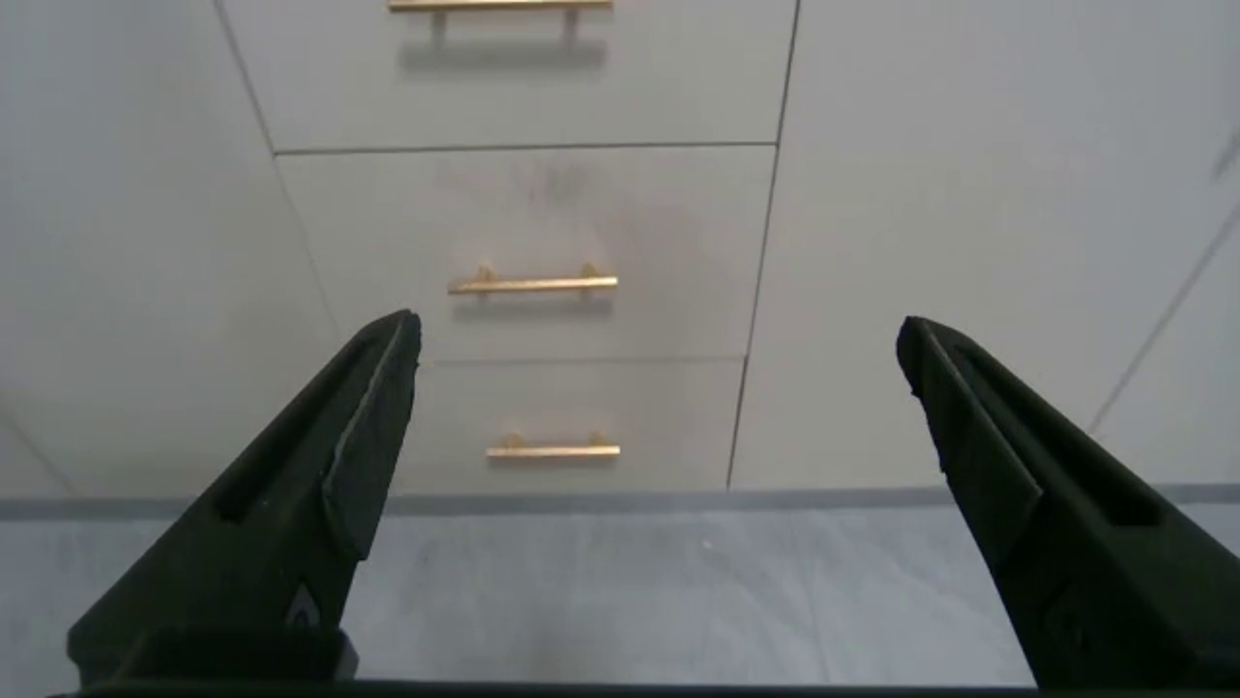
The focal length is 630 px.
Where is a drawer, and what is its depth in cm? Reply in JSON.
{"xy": [648, 70], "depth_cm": 51.1}
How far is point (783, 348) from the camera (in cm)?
71.2
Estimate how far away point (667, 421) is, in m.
0.78
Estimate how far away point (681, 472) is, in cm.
83.6
